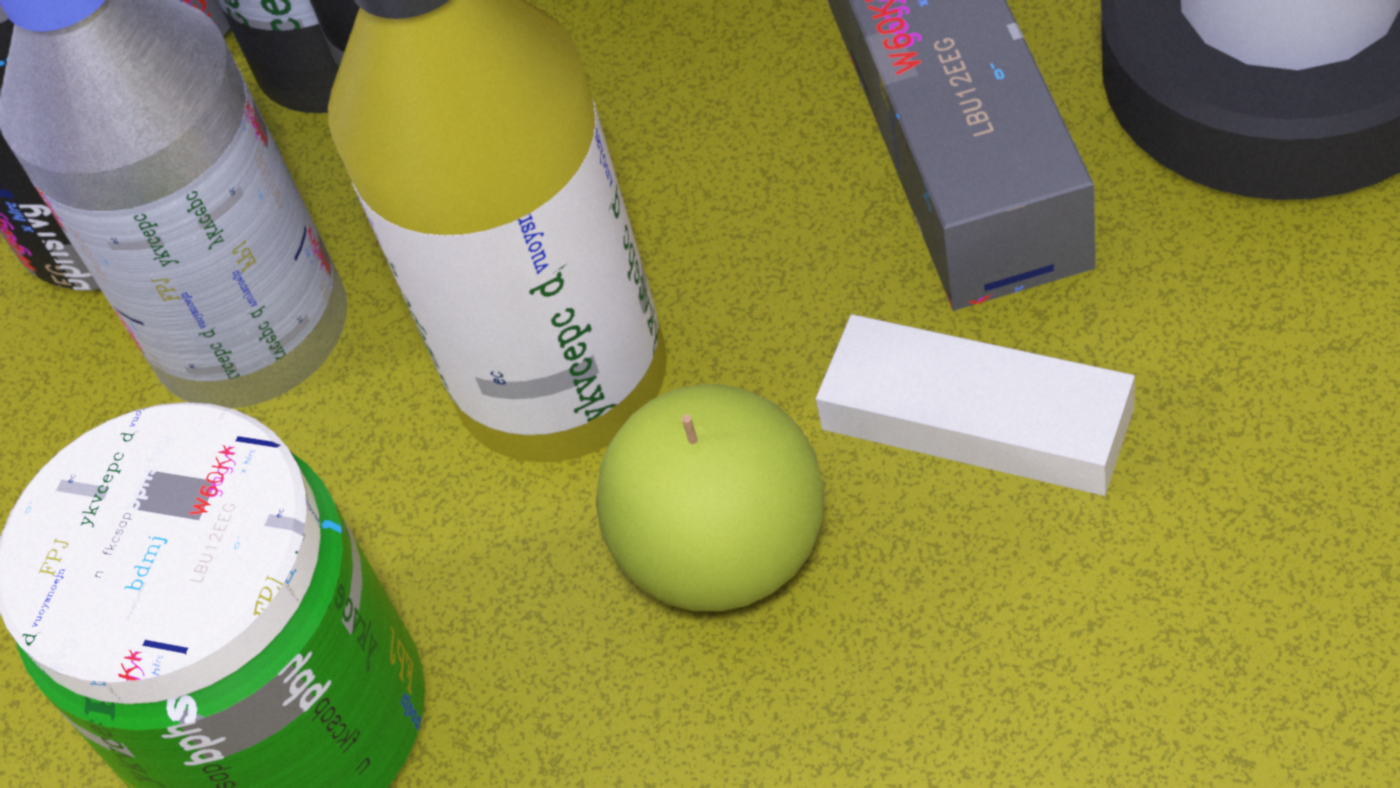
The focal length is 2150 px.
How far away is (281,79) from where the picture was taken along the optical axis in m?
0.71

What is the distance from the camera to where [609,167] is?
1.871 feet

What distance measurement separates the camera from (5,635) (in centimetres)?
62.4

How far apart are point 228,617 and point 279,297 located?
161 mm

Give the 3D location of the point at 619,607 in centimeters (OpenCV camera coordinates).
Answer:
(-2.2, 5.9, 59.6)

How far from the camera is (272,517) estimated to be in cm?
50.6

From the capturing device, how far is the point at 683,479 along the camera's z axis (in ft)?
1.81

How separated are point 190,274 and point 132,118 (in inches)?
2.25

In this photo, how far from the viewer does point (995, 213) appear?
60.3 centimetres

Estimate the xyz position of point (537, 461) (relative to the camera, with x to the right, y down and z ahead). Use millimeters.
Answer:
(-47, 20, 628)

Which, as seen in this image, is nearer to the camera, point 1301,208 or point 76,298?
point 1301,208

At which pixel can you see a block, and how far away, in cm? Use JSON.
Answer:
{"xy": [977, 403], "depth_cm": 59.6}

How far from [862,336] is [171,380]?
0.21m

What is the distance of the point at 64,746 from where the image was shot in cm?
59.9

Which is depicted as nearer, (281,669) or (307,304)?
(281,669)

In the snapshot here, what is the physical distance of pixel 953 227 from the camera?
1.978ft

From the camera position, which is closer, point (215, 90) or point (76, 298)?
point (215, 90)

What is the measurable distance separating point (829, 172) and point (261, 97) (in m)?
0.20
